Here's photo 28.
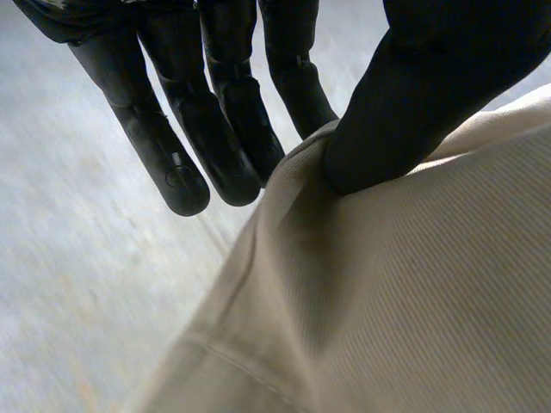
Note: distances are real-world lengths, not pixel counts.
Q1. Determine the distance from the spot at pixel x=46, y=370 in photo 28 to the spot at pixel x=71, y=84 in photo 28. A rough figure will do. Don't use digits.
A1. Six hundred fifty-seven millimetres.

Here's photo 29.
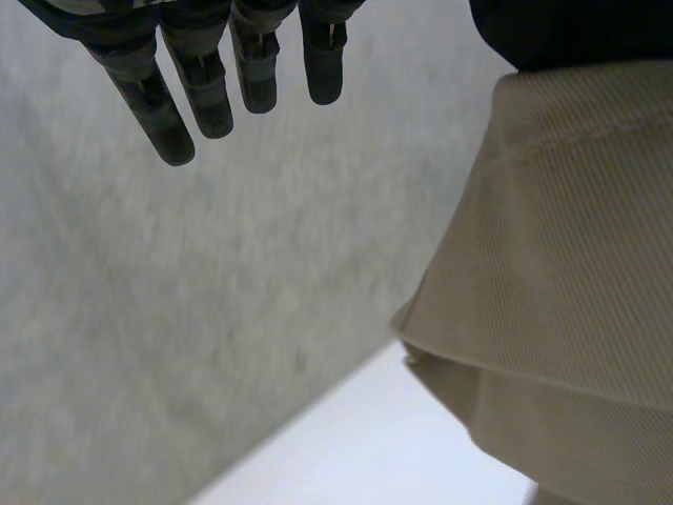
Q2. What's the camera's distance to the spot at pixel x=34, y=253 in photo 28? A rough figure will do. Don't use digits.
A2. Six hundred sixty-seven millimetres.

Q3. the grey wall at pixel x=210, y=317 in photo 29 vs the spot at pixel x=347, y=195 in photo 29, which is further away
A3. The spot at pixel x=347, y=195 in photo 29.

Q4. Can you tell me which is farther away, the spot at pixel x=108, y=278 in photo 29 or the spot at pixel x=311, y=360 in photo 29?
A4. The spot at pixel x=311, y=360 in photo 29.

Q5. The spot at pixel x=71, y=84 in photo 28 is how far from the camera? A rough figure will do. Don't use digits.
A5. Eight hundred forty millimetres.

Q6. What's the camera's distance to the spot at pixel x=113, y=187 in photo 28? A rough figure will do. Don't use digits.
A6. Seven hundred fifty millimetres.

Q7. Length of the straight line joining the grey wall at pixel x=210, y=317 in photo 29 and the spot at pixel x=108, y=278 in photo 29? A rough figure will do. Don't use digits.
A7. One hundred forty-seven millimetres.

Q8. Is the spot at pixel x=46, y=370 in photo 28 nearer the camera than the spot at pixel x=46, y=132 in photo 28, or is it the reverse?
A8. The spot at pixel x=46, y=370 in photo 28.

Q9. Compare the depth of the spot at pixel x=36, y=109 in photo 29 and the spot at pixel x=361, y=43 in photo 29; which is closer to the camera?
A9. The spot at pixel x=36, y=109 in photo 29.

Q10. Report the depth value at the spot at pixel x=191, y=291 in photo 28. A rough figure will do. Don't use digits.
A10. Seven hundred one millimetres.

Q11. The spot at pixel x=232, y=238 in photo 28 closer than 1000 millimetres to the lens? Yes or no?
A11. Yes.

